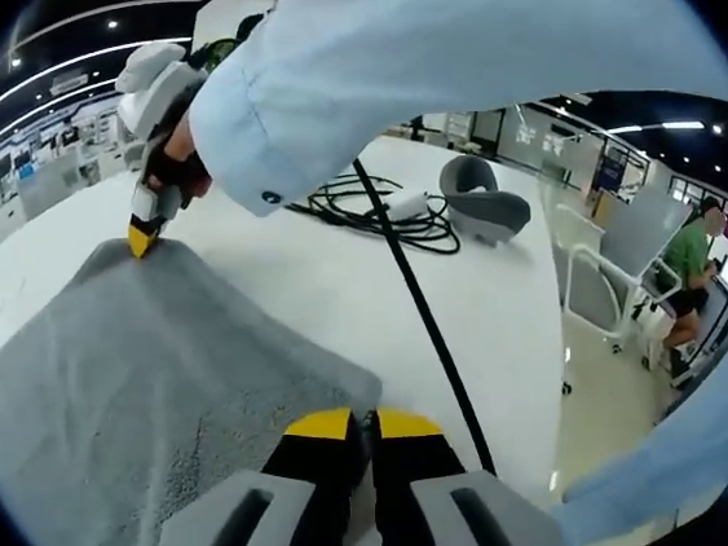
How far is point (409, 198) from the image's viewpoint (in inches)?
14.17

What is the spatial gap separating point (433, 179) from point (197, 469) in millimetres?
694

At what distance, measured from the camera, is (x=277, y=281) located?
0.786 feet

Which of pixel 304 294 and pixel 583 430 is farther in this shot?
pixel 583 430

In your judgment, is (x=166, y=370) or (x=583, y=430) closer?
(x=166, y=370)

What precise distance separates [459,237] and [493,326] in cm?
17.5

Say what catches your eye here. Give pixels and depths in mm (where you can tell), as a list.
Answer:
- grey towel [153,383]: 124 mm
- light blue sleeve [462,60]
- coiled black cable [424,240]
- white table [358,280]: 256 mm

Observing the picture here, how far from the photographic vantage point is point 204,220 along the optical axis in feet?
1.091

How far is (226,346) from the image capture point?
0.524 ft

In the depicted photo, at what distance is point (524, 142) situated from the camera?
4.622m

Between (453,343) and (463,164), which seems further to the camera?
(463,164)

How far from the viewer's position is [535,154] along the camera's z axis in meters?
4.612

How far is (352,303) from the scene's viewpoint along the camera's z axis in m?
0.227

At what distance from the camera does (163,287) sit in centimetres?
20.2

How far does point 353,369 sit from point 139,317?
180mm

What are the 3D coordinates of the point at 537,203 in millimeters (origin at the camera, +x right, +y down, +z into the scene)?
(490, -204, 653)

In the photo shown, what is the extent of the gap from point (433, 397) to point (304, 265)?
17.2 cm

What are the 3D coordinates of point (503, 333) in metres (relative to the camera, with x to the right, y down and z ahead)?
(0.123, 0.052, 0.215)
